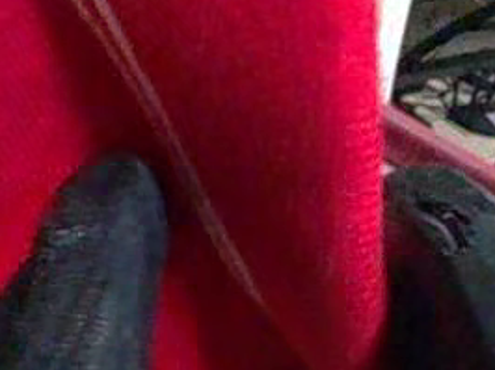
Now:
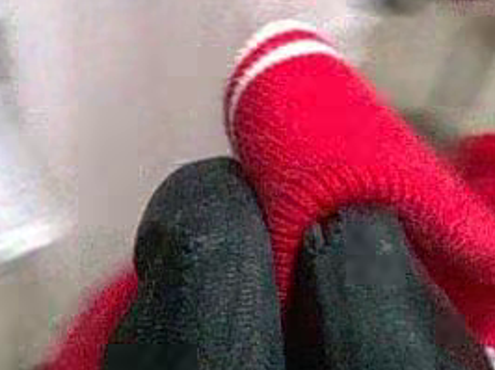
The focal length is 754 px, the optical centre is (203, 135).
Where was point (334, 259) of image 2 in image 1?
on the gripper
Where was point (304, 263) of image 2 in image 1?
on the gripper
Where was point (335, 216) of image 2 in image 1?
on the gripper
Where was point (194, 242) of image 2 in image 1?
on the gripper
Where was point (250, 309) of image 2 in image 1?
on the gripper
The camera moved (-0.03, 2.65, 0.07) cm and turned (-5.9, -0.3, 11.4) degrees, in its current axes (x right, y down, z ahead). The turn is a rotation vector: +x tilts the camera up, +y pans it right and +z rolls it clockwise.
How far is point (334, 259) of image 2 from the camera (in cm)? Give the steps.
Same point in image 1: it moves with the camera, so can't triangulate
Estimated depth ≈ 7.1 cm
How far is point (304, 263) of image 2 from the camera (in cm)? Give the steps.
Same point in image 1: it moves with the camera, so can't triangulate
Estimated depth ≈ 7.4 cm
